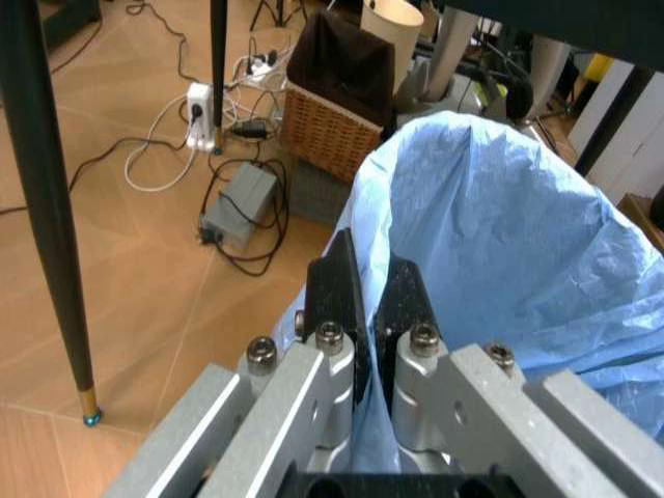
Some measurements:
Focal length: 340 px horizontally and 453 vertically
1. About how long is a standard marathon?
About 42.2 kilometres
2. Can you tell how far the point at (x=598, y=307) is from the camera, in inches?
about 7.7 inches
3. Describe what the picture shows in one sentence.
A metal gripper with black fingertips holds the edge of a crinkly blue plastic bag, with cables, a power strip and a woven basket on the floor behind it.
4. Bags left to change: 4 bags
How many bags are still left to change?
4 bags
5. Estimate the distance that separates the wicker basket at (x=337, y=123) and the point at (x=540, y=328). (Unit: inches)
about 32.4 inches
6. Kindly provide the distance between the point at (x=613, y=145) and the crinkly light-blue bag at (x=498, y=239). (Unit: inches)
about 73.2 inches
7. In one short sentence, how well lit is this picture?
The picture is fairly well lit, with some darker areas near the top.
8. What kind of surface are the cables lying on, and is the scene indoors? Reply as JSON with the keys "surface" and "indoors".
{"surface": "tan floor", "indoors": true}
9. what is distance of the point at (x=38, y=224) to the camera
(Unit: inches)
about 16.9 inches
